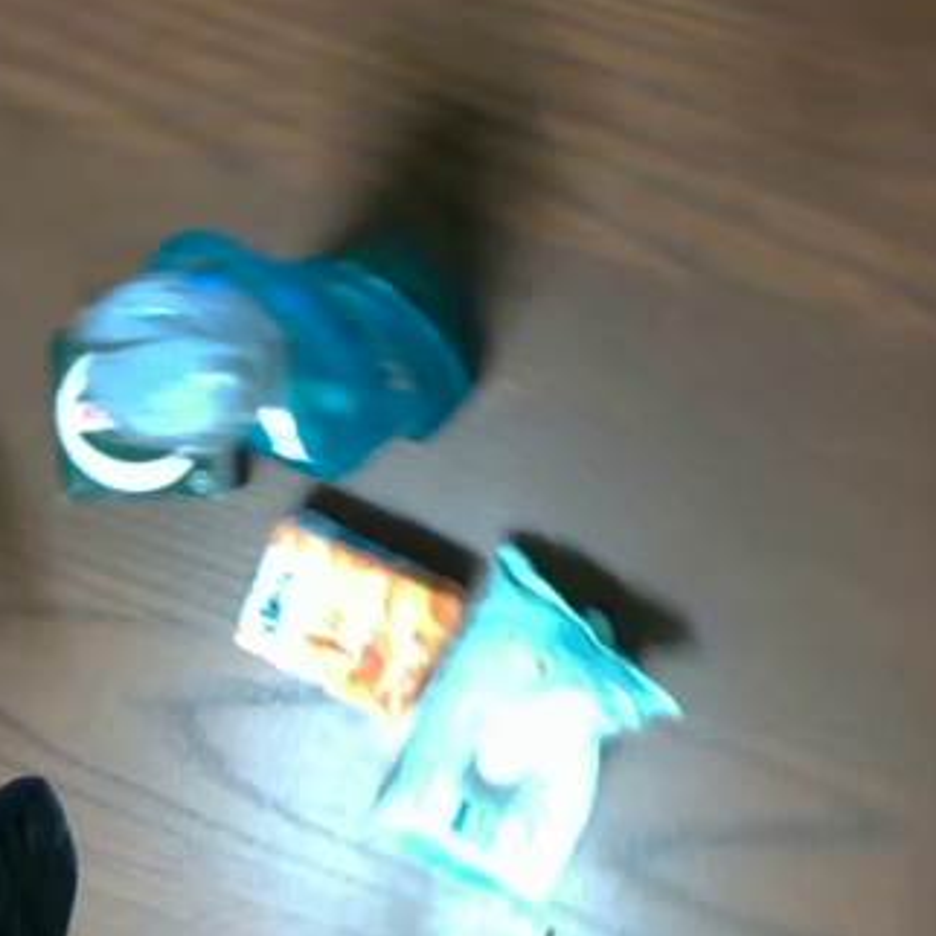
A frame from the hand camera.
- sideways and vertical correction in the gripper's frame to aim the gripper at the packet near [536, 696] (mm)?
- 3 mm right, then 140 mm down.
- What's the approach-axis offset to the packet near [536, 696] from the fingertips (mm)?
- ~211 mm.
